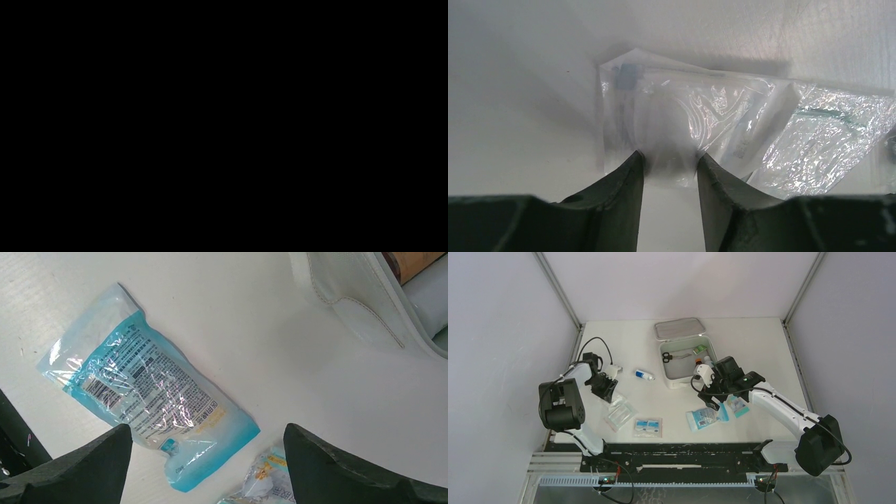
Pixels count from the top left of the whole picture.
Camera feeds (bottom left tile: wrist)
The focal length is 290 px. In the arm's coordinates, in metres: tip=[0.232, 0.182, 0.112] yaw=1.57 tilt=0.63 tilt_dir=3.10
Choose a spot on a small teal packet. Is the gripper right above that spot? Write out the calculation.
Small teal packet: pixel (260, 494)
Spot straight below the gripper: (204, 385)
Error right in the image ≈ 0.050 m
Error up in the image ≈ -0.099 m
Image right, in the arm's axes = (cos(yaw), sin(yaw)) = (cos(1.57), sin(1.57)) = (0.001, 1.000)
Image up, in the arm's axes = (-sin(yaw), cos(yaw)) = (-1.000, 0.001)
Move = error right × image right + error up × image up = 0.050 × (0.001, 1.000) + (-0.099) × (-1.000, 0.001) = (0.099, 0.050) m
Goal = tip + move = (0.232, 0.182) + (0.099, 0.050) = (0.331, 0.232) m
Length of the move = √(0.099² + 0.050²) = 0.111 m
Lined up (within 0.02 m)? 0.111 ≥ 0.02, so no
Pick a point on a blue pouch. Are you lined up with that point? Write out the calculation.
Blue pouch: pixel (144, 395)
Spot straight below the gripper: (204, 385)
Error right in the image ≈ -0.048 m
Error up in the image ≈ -0.006 m
Image right, in the arm's axes = (cos(yaw), sin(yaw)) = (cos(1.57), sin(1.57)) = (0.001, 1.000)
Image up, in the arm's axes = (-sin(yaw), cos(yaw)) = (-1.000, 0.001)
Move = error right × image right + error up × image up = -0.048 × (0.001, 1.000) + (-0.006) × (-1.000, 0.001) = (0.006, -0.048) m
Goal = tip + move = (0.232, 0.182) + (0.006, -0.048) = (0.238, 0.134) m
Length of the move = √(0.006² + (-0.048)²) = 0.048 m
Lined up (within 0.02 m)? 0.048 ≥ 0.02, so no
